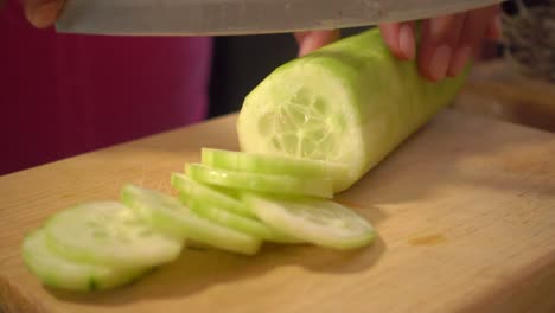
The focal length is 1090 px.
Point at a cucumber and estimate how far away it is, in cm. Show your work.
Pixel: (340, 104)
Edges: (238, 126), (461, 83)
Apparent span = √((461 − 238)² + (126 − 83)²) = 227 px
Actual span ≈ 9.1 cm
Distance from the camera = focal length × actual span ÷ apparent span = 1090 × 9.1 ÷ 227 = 43.7 cm
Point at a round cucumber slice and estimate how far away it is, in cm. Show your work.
Pixel: (261, 181)
Edges: (186, 172), (332, 191)
Apparent span = √((332 − 186)² + (191 − 172)²) = 147 px
Actual span ≈ 5.3 cm
Distance from the camera = focal length × actual span ÷ apparent span = 1090 × 5.3 ÷ 147 = 39.3 cm
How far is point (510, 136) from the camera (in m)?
0.497
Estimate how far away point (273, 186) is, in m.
0.390
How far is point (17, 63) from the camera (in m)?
0.542
